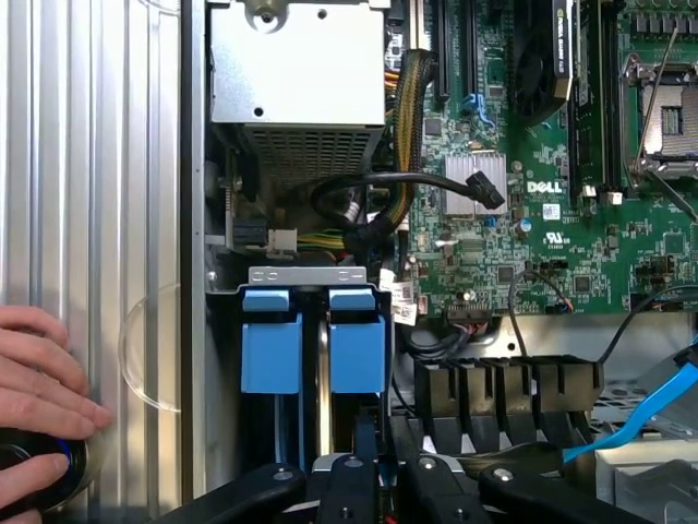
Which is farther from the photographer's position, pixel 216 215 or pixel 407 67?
pixel 407 67

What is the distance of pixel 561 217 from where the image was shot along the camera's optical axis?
0.32 meters

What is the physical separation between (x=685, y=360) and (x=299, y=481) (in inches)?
8.04

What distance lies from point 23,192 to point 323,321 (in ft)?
0.92

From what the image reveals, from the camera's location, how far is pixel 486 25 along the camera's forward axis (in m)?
0.32

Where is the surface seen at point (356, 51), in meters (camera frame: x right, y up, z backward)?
(0.003, 0.080, -0.158)

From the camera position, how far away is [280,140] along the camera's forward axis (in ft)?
0.56

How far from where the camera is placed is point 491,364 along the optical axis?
244mm

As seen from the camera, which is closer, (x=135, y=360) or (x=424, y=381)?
(x=424, y=381)

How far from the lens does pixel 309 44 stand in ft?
0.51

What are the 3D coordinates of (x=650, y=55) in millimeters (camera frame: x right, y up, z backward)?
(232, 162, -325)

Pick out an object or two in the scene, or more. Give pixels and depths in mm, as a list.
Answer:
- disk (358, 362): 164 mm

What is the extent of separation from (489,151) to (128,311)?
29.1 centimetres

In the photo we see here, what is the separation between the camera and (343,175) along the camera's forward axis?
227mm

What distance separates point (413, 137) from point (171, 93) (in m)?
0.20

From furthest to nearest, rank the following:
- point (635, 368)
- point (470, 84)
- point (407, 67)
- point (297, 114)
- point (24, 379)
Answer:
point (635, 368)
point (470, 84)
point (24, 379)
point (407, 67)
point (297, 114)

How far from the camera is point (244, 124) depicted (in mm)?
157

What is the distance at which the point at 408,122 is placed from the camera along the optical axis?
0.23m
